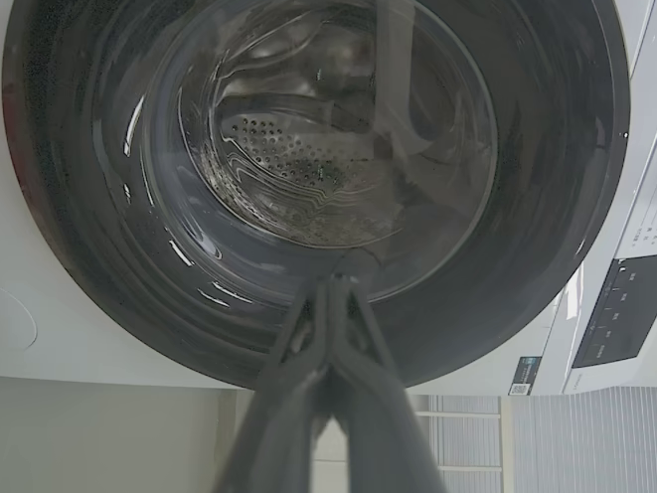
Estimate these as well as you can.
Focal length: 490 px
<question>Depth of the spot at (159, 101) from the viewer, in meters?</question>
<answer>Close to 0.438 meters.</answer>
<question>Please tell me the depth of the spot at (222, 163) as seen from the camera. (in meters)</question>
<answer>The depth is 0.496 meters.</answer>
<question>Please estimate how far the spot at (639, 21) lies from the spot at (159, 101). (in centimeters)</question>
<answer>About 39.5 centimeters, straight-line.</answer>
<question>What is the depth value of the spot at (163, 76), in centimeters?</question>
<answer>That's 42.3 centimeters.</answer>
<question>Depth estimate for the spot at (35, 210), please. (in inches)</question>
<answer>Approximately 17.0 inches.</answer>
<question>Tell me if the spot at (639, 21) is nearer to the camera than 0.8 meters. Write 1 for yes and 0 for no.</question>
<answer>1</answer>
